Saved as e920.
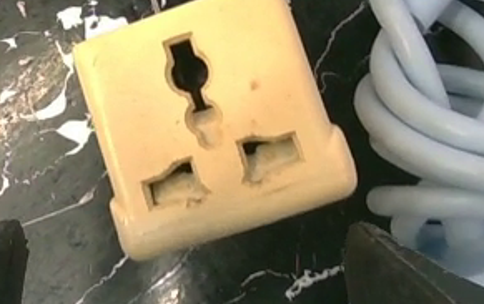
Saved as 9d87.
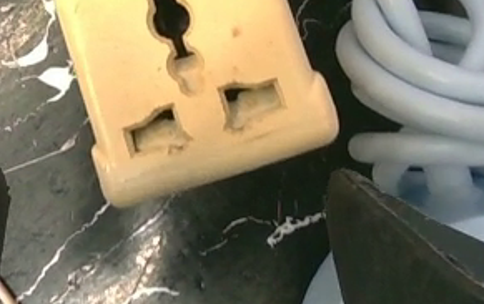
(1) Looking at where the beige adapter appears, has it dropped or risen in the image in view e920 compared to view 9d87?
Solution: Dropped.
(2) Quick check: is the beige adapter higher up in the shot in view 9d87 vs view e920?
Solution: Yes.
